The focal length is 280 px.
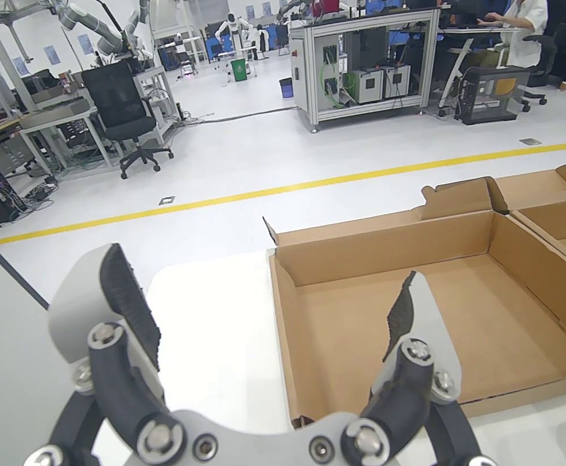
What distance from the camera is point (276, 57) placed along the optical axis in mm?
6310

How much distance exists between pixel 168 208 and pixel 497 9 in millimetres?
4372

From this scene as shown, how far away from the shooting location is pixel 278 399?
0.29m

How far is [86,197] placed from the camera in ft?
8.80

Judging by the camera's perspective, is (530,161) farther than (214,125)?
No

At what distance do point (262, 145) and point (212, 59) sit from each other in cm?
478.2

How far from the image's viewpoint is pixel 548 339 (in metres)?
0.29

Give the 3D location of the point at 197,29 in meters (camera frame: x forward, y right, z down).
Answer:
(6.118, -1.876, -4.497)

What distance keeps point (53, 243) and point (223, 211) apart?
1.46 metres

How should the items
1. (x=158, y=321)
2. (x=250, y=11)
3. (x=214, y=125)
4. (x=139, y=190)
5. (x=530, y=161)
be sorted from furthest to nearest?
(x=250, y=11), (x=214, y=125), (x=139, y=190), (x=530, y=161), (x=158, y=321)

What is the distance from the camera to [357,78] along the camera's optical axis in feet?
9.72

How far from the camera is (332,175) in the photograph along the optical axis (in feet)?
7.51

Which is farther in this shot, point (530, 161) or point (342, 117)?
point (342, 117)

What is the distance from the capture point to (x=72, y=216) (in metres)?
2.39

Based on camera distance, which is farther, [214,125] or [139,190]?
[214,125]

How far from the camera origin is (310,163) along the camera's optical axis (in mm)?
2528

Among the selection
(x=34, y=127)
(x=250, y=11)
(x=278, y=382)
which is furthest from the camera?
(x=250, y=11)

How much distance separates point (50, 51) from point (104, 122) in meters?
2.57

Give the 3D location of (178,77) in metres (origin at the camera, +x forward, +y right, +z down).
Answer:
(6.223, -2.349, -3.515)

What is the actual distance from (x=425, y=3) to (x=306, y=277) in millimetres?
3713

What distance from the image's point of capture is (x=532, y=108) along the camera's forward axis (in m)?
2.90

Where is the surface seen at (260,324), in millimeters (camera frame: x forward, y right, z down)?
(374, -30, 127)

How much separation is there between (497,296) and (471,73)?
326.2 centimetres
